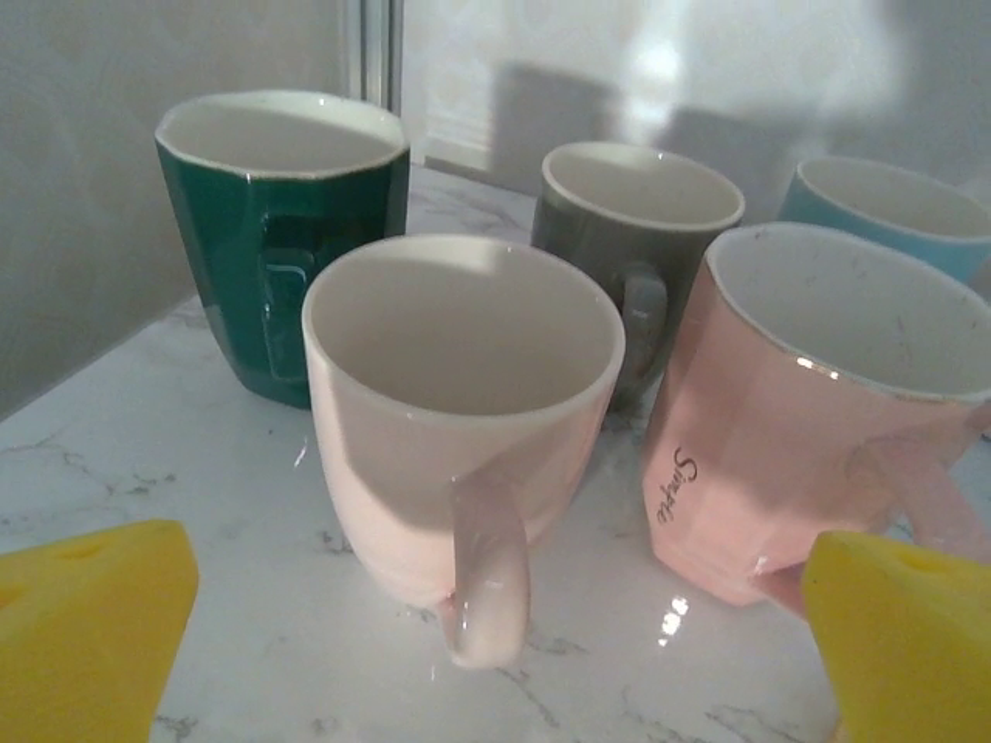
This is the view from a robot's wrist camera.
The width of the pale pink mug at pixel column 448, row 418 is 70mm.
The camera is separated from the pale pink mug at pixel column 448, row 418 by 125mm.
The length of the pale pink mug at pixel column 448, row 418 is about 107mm.
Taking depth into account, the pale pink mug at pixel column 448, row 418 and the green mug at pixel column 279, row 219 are 105mm apart.
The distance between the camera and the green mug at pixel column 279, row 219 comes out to 191mm.
